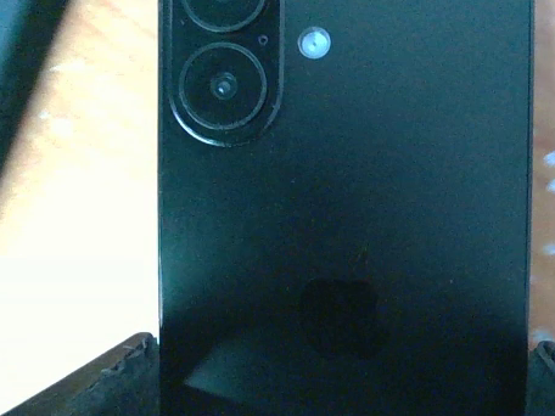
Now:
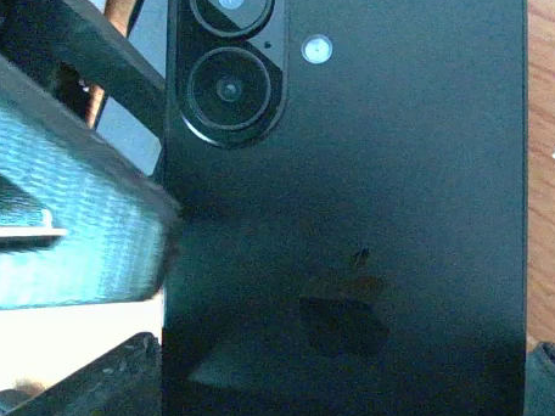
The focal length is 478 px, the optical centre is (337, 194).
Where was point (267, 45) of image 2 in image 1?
moved
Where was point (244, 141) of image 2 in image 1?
moved
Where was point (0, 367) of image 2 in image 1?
out of view
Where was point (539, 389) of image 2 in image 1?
on the gripper
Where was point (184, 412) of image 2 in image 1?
moved
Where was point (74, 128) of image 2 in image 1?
moved
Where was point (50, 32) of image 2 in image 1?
out of view
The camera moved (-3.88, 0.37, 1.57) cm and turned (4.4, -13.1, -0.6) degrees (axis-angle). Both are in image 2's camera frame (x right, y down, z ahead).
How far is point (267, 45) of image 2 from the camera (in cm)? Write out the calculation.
Match in image 1: it moved, so can't triangulate
Depth by eye ≈ 9.0 cm
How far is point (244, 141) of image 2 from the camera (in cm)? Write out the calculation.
Match in image 1: it moved, so can't triangulate
Depth by eye ≈ 9.0 cm
